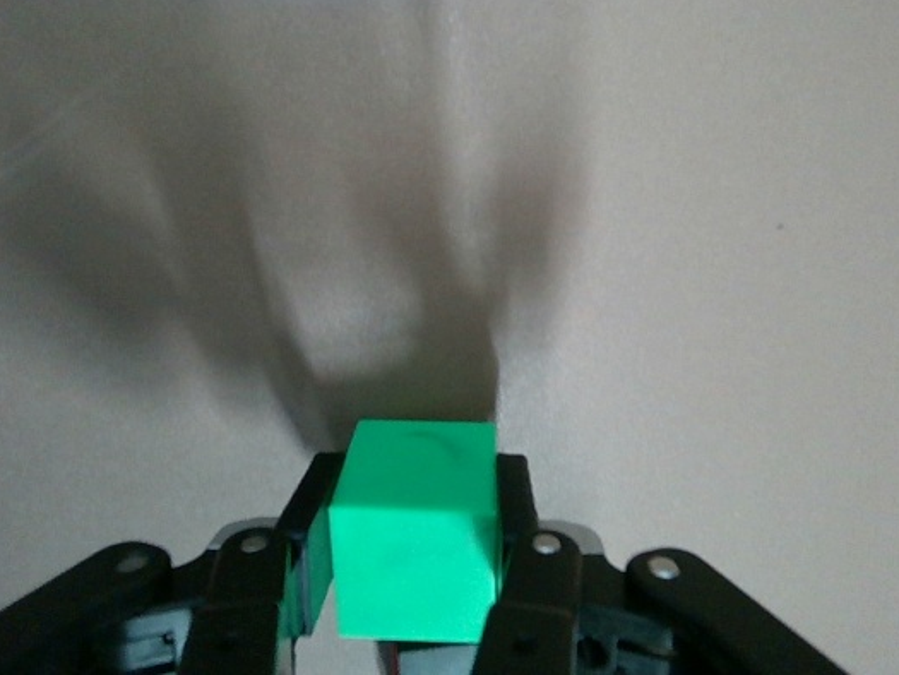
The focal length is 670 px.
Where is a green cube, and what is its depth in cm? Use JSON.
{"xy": [418, 552], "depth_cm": 13.6}
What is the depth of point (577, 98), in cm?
14.6
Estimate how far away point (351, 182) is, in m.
0.147
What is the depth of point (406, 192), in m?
0.149
